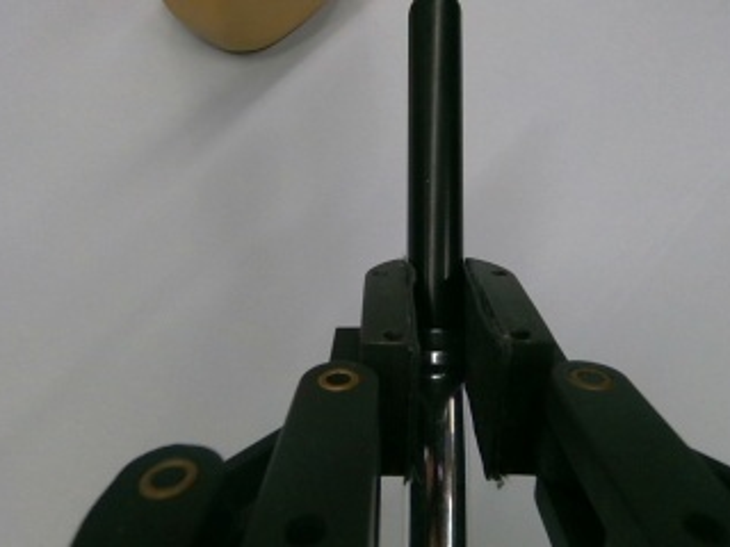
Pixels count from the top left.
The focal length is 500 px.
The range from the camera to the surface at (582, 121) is 19.7 cm.
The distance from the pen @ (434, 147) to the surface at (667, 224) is 14.0 cm.
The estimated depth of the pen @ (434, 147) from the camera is 8.7 cm.
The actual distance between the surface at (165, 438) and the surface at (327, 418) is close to 13.1 cm.
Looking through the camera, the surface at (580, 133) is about 19.6 cm away.
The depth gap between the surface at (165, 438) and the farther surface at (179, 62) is 4.6 cm.
